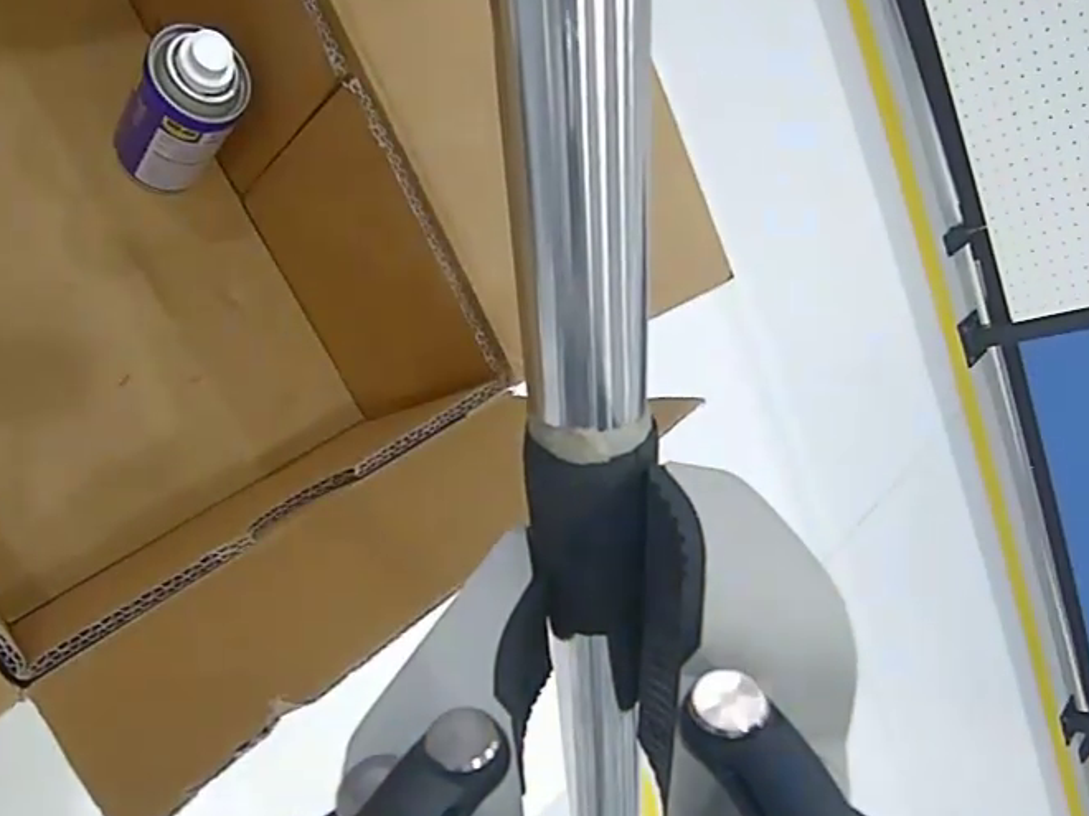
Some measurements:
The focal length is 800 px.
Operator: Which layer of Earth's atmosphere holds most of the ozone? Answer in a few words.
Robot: The stratosphere
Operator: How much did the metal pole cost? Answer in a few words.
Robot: Can't tell from the photo.
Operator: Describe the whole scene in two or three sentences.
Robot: A gripper with black pads is around a shiny metal pole that runs up the middle of the view. To the left is an open cardboard box with a purple and white can inside. On the right are a white floor, a yellow line, and dark-framed panels, one white with small dots and one blue.
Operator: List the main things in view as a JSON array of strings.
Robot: ["cardboard box", "purple and white can", "shiny metal pole", "gripper", "white floor", "yellow line", "white panel with small dots", "blue panel"]
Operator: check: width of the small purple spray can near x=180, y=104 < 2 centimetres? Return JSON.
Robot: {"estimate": false}
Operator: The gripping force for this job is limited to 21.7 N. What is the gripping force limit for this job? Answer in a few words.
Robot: 21.7 N
